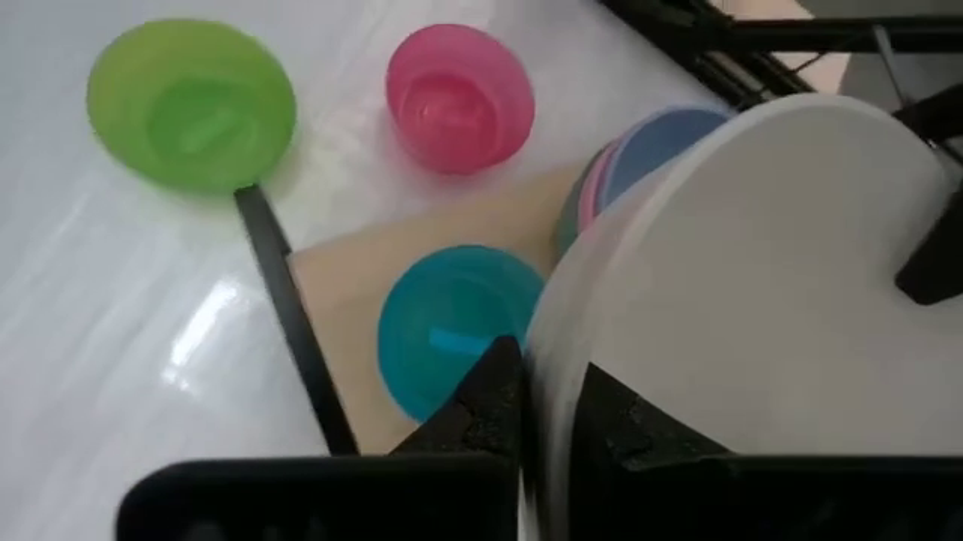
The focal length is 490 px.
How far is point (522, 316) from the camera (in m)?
0.34
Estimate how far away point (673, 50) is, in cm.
50.8
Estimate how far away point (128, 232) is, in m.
0.33
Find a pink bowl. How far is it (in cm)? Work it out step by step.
Pixel: (459, 92)
Opposite edges: (394, 118), (525, 74)
Span in the image = √((525 − 394)² + (118 − 74)²) = 138 px
Actual span ≈ 11.6 cm
Distance = focal length × actual span / span in the image = 490 × 11.6 / 138 = 41.2 cm
